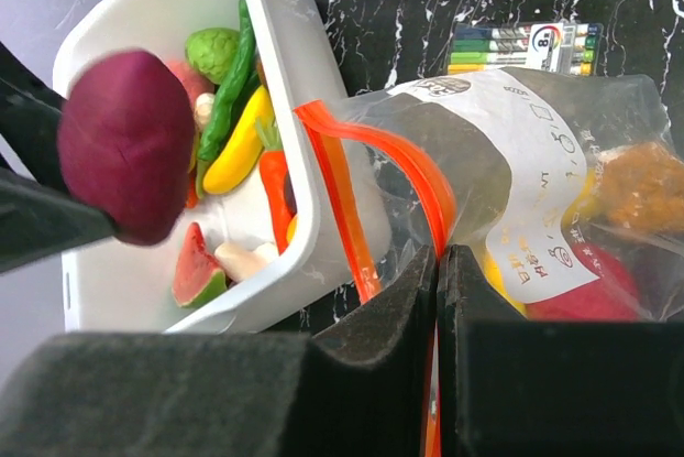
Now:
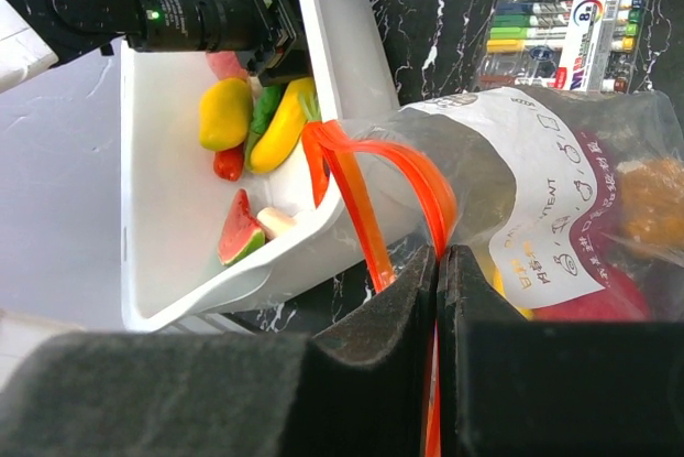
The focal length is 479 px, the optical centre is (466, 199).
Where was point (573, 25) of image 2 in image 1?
[532, 51]
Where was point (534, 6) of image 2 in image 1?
[494, 31]
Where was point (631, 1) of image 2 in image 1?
[587, 28]
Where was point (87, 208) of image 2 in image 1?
hidden
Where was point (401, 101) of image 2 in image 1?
hidden
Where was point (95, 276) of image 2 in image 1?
[30, 319]
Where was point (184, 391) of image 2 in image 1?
on the gripper
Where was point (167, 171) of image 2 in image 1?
hidden
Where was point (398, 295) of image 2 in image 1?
on the gripper
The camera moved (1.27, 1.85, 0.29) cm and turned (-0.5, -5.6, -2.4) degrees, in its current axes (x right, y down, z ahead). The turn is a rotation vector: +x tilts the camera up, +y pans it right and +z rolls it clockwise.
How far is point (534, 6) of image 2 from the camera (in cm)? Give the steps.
Same point in image 1: (494, 31)
Lens distortion: small
Without the rotation = (494, 31) rotated by (0.5, 5.6, 2.4) degrees = (549, 27)
Shift in y = 27 - 6 = 21 px
Pixels from centre = 27 - 199 = -172 px
Depth = (focal length × move down - pixels from centre × move ahead) / shift = (479 × 1.85 - (-172) × 0.29) / 21 = (886.15 - (-49.88)) / 21 = 936.03 / 21 = 44.6 cm
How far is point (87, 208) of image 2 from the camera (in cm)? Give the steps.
Same point in image 1: hidden, so can't triangulate
Estimated depth ≈ 64.0 cm
